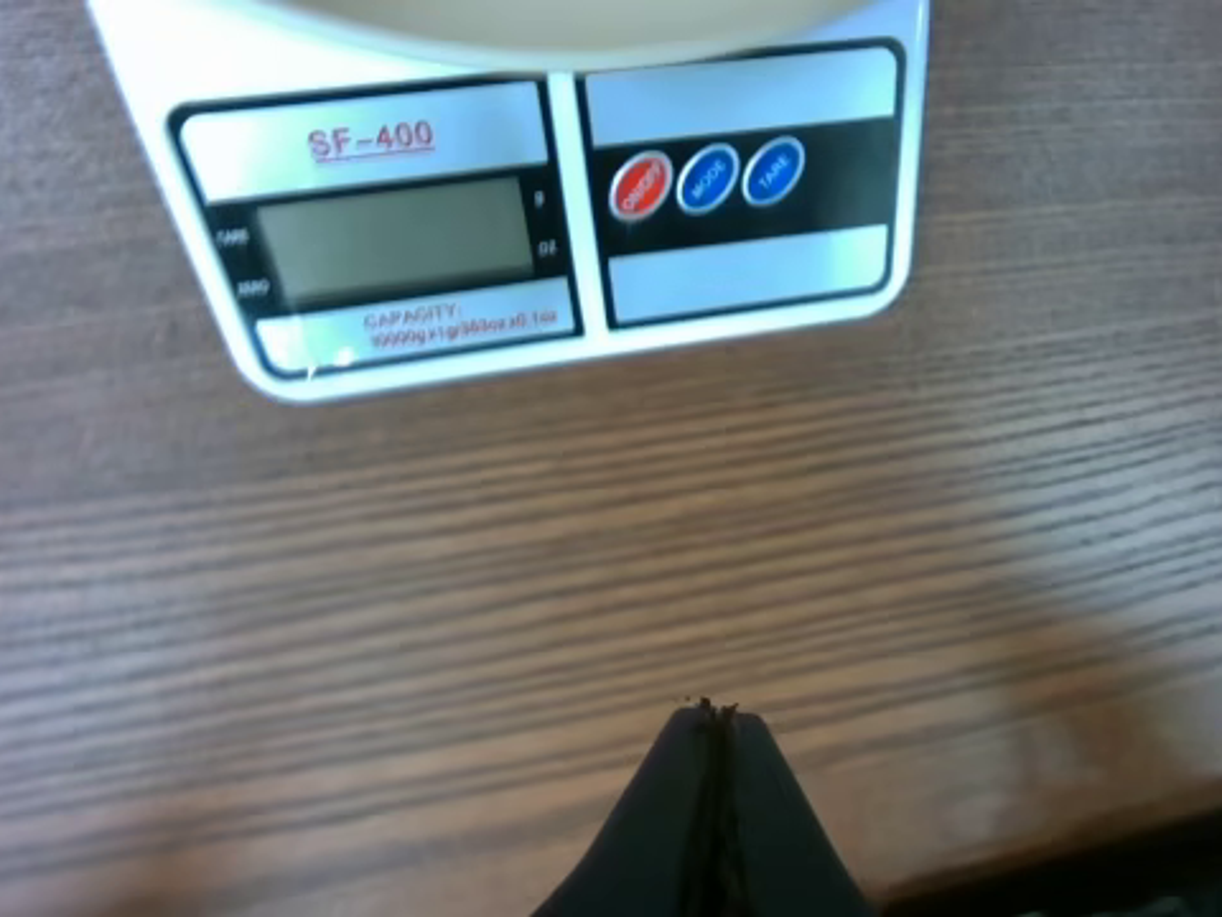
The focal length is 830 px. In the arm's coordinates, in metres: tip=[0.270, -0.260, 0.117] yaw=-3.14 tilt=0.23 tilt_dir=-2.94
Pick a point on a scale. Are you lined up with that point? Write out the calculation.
Scale: at (456, 225)
Spot straight below the gripper: (611, 395)
Error right in the image ~ -0.031 m
Error up in the image ~ 0.046 m
Image right, in the arm's axes = (cos(yaw), sin(yaw)) = (cos(-3.14), sin(-3.14)) = (-1.000, -0.002)
Image up, in the arm's axes = (-sin(yaw), cos(yaw)) = (0.002, -1.000)
Move = error right * image right + error up * image up = -0.031 * (-1.000, -0.002) + 0.046 * (0.002, -1.000) = (0.031, -0.046) m
New position = tip + move = (0.270, -0.260) + (0.031, -0.046) = (0.301, -0.306) m
Length of the move = sqrt(0.031**2 + (-0.046)**2) = 0.055 m
Lined up (within 0.02 m)? 0.055 >= 0.02, so no
